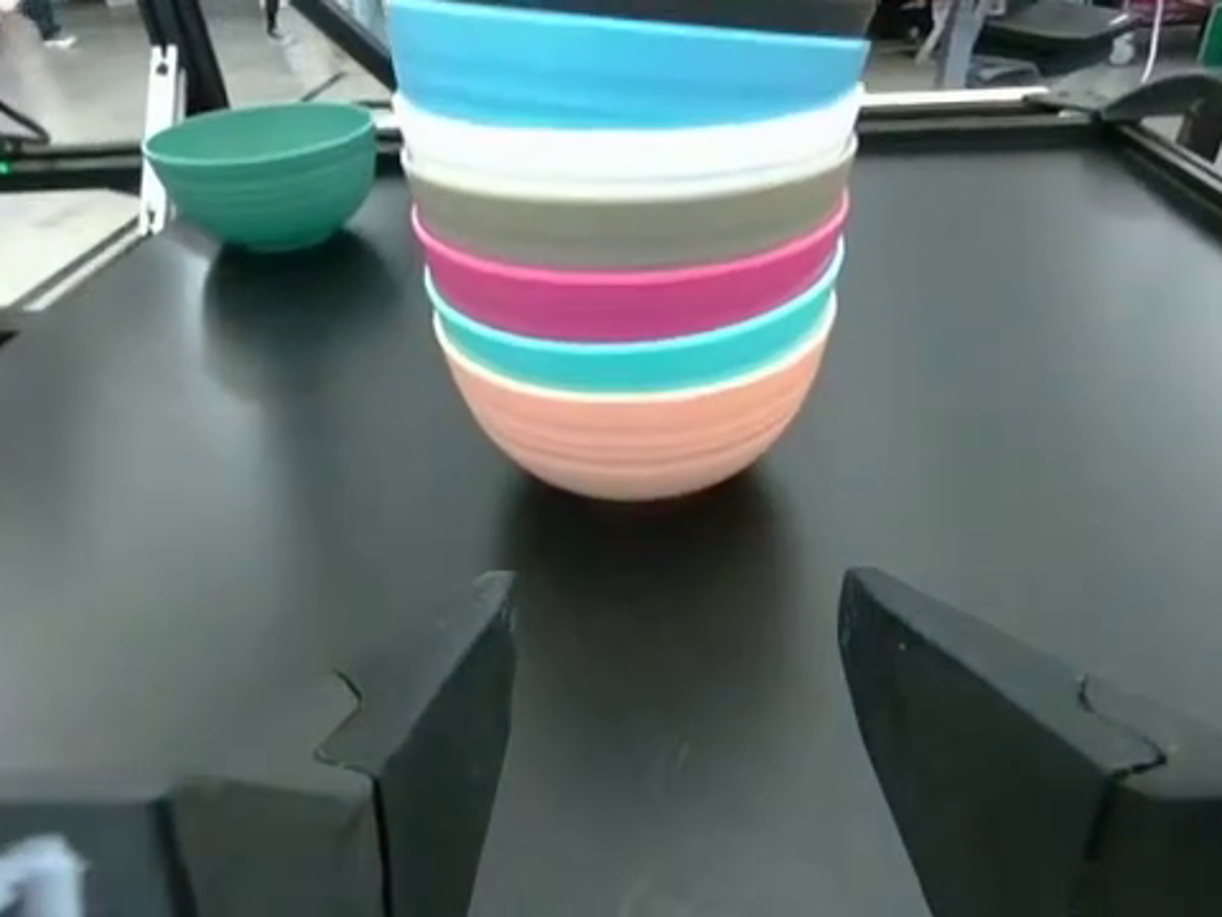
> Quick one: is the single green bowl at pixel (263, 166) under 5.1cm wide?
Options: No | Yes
No
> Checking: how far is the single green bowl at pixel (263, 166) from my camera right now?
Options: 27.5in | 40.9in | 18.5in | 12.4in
18.5in
